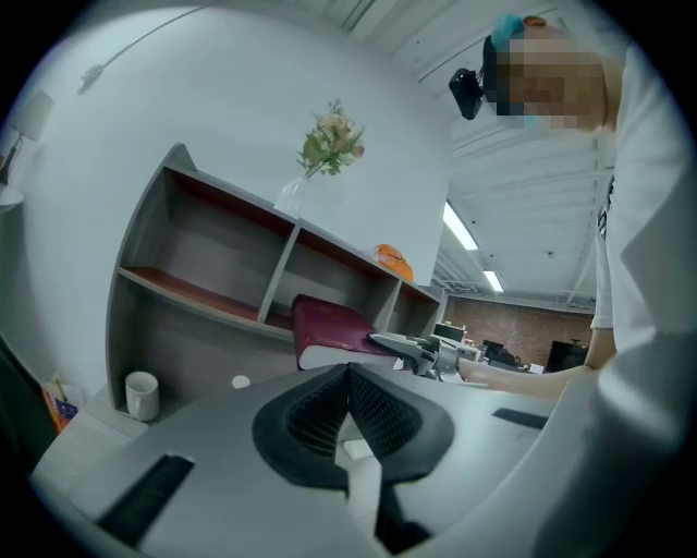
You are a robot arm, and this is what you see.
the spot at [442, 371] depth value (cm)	18.2
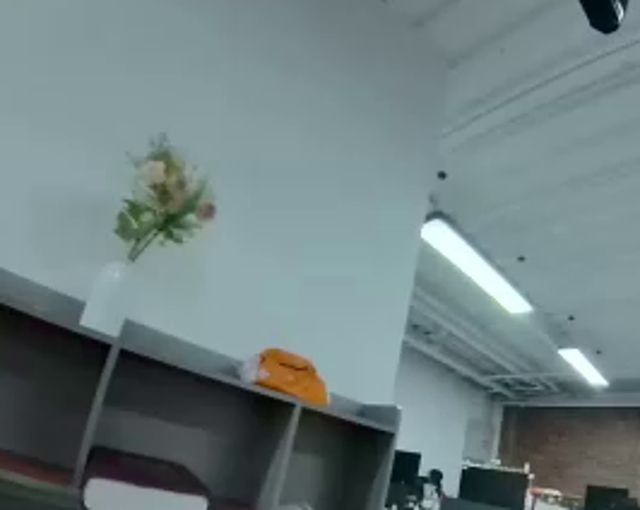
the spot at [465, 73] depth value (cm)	173.2
